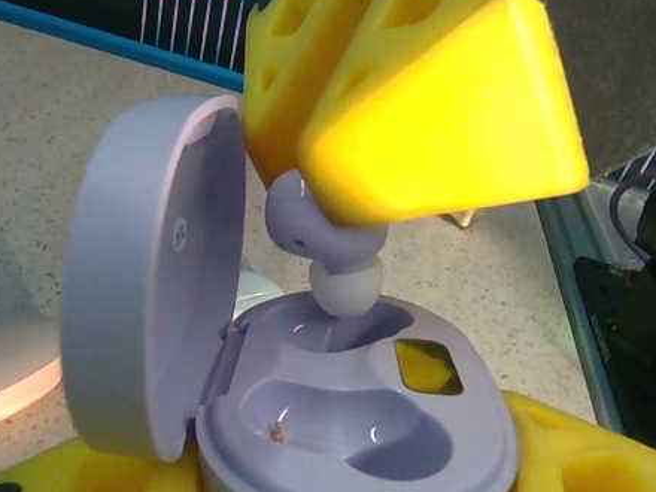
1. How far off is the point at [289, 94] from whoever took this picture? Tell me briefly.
3.6in.
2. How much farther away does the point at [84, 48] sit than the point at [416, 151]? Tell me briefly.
Around 21.1in, I think.
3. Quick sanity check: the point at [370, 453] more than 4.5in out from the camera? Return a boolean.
false
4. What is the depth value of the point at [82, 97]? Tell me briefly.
About 20.6in.
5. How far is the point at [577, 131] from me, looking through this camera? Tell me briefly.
Approximately 3.0in.
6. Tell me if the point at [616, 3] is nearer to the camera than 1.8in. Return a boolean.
false
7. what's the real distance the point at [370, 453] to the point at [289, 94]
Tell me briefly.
Looks like 2.2in.
